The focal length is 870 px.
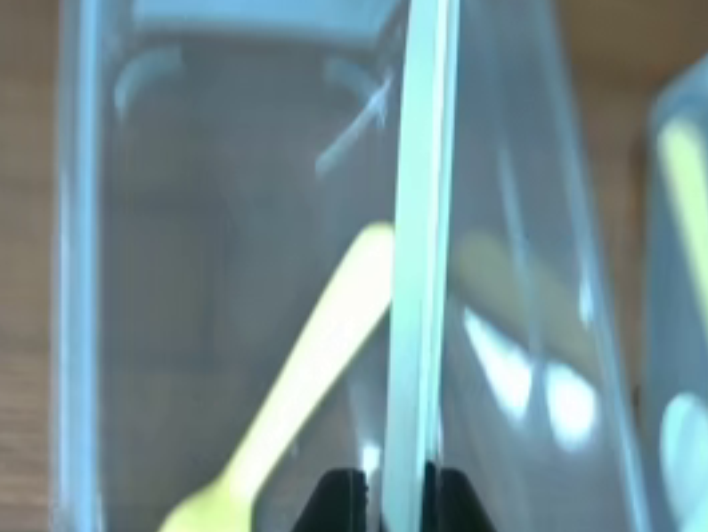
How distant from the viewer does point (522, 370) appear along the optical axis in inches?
12.66

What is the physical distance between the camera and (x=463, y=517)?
0.08 m

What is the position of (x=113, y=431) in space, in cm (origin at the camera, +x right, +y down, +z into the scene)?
(-7.4, 5.1, 27.6)

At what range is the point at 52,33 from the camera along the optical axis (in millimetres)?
305

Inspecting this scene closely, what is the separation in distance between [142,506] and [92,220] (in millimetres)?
93

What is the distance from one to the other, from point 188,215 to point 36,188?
1.96 inches

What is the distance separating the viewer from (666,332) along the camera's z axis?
1.130 feet

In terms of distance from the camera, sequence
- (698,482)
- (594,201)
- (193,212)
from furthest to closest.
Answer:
1. (594,201)
2. (698,482)
3. (193,212)

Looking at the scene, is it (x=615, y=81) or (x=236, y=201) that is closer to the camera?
(x=236, y=201)

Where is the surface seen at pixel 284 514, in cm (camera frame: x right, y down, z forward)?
(-2.2, 7.9, 28.4)

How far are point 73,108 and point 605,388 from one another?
0.719ft

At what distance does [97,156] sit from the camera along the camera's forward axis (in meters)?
0.30

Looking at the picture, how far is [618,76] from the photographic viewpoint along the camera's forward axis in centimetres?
37.6

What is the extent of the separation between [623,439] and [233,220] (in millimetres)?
166

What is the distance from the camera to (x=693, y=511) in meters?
0.33

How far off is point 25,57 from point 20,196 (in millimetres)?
51

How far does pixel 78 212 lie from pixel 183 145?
43 mm

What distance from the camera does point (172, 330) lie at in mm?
289

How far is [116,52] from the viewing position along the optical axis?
1.010 ft

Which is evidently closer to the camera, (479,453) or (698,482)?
(479,453)

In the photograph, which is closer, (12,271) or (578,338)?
(12,271)

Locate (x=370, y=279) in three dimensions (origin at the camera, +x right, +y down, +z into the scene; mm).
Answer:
(6, 4, 315)

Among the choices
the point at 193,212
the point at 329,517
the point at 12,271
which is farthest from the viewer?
the point at 193,212
